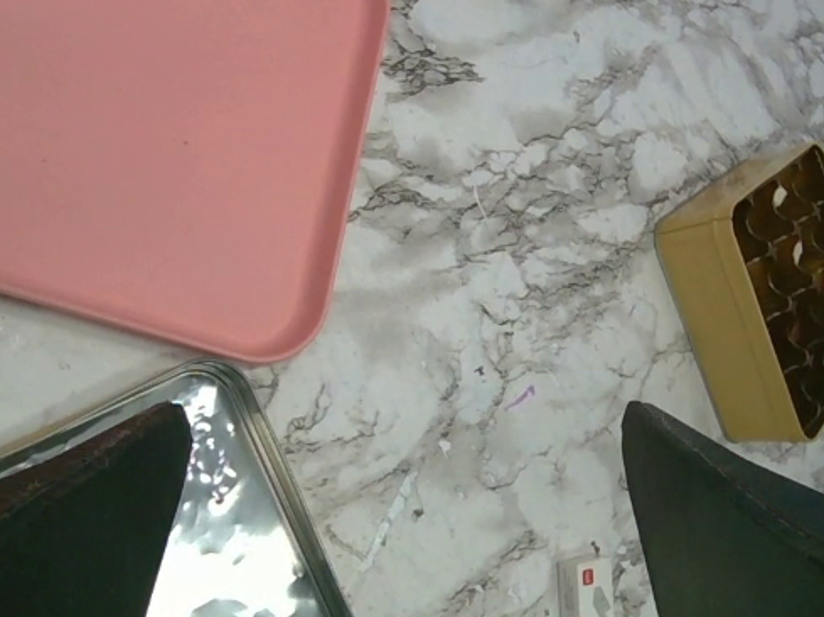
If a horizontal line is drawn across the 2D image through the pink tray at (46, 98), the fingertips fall below it.
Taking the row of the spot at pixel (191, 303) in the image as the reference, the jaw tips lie below it.
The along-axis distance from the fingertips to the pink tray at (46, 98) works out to 16 centimeters.
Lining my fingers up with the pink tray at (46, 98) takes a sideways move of 14 centimeters to the left.
